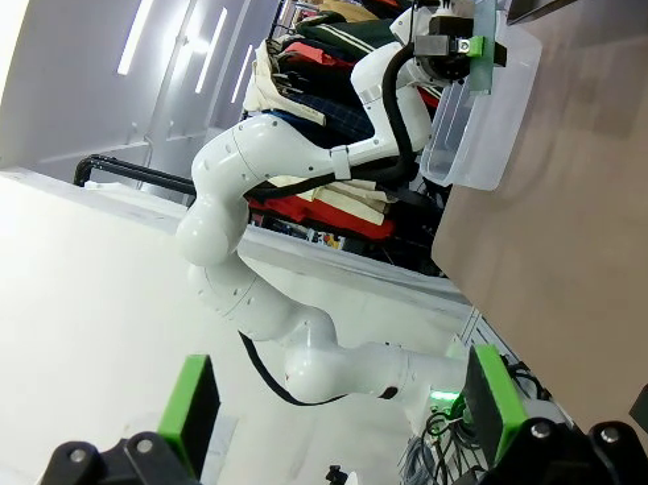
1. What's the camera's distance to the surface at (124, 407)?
It's about 2156 millimeters away.
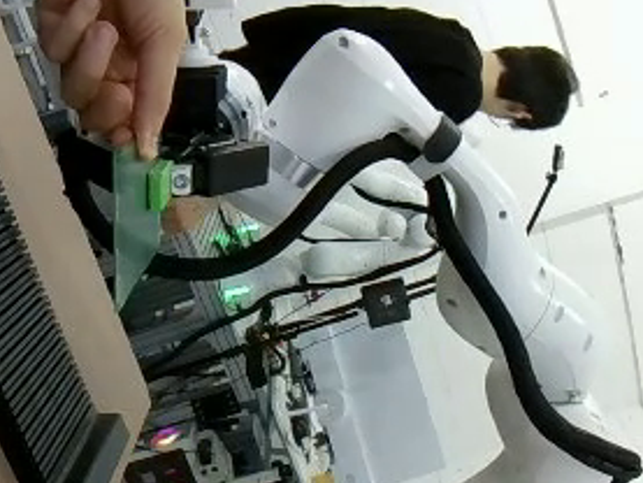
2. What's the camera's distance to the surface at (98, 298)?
It's about 1008 millimeters away.
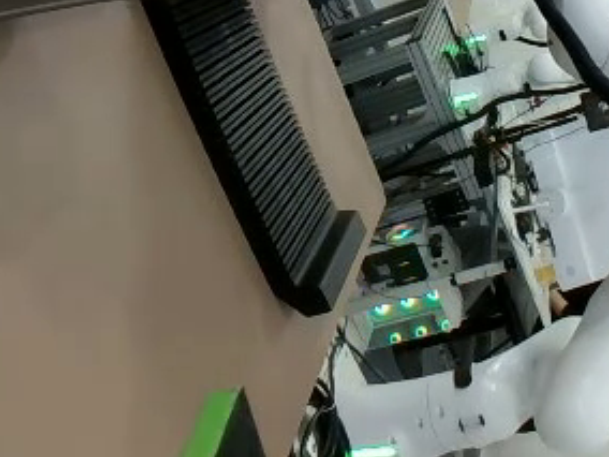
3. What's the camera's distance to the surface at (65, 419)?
It's about 449 millimeters away.
